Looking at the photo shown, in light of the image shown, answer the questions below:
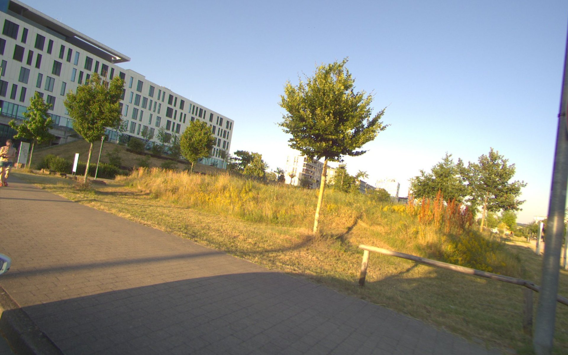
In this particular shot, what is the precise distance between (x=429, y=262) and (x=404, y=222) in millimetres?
2273

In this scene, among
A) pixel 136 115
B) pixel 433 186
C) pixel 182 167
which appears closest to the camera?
pixel 433 186

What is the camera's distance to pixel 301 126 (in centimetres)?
794

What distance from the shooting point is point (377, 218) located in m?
10.9

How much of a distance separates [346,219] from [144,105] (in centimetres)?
8260

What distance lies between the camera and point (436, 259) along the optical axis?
8.48m

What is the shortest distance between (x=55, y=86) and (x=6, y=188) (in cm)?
6298

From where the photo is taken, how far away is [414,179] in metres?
29.9

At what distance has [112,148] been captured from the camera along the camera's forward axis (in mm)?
48566

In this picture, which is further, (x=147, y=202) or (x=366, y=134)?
(x=147, y=202)

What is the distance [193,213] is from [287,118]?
648cm

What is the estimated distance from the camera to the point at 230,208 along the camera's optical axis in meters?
12.6

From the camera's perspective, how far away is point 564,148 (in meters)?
3.16

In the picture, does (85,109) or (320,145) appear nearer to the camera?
(320,145)

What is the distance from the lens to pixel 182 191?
15589mm

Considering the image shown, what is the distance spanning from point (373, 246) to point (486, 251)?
3.22 meters

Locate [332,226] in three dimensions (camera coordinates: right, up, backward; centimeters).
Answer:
(175, -147, -1090)

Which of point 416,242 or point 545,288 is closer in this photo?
point 545,288

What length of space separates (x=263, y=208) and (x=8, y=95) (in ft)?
217

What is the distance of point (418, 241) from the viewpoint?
9.35 metres

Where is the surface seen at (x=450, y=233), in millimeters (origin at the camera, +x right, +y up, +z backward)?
(5804, -1627, -10248)

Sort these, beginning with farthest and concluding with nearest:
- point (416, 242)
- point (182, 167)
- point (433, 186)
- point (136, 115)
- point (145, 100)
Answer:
point (145, 100), point (136, 115), point (182, 167), point (433, 186), point (416, 242)

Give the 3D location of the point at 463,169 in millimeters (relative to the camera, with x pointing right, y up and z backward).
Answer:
(13409, 1125, -21961)
